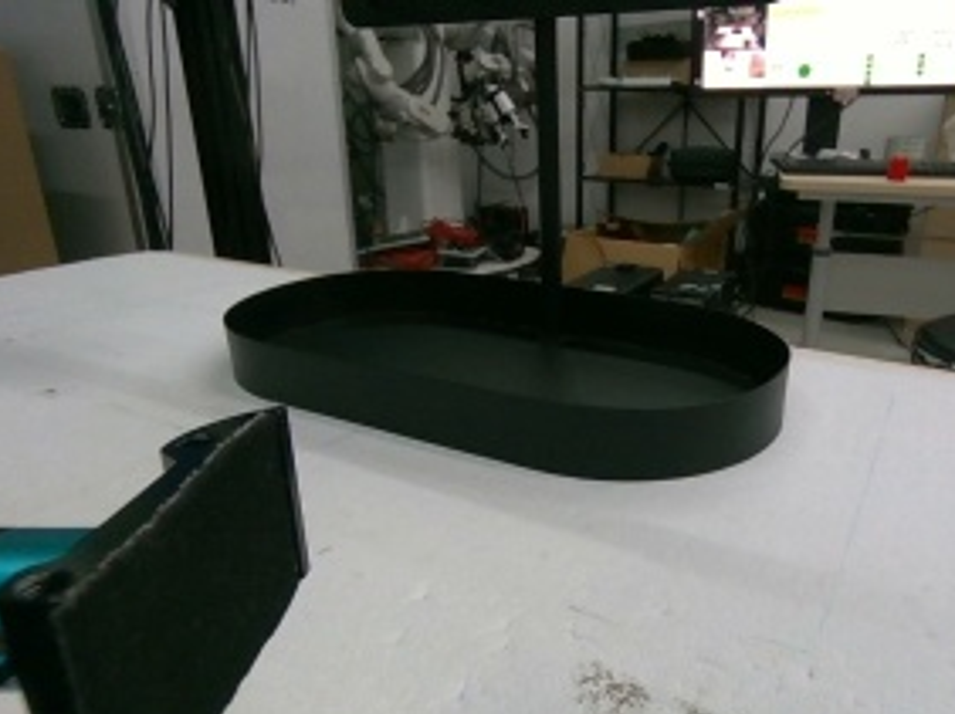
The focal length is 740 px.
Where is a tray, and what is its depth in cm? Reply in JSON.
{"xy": [516, 373], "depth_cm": 38.4}
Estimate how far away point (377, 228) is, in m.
3.000
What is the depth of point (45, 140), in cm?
193.1
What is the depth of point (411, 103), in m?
2.786
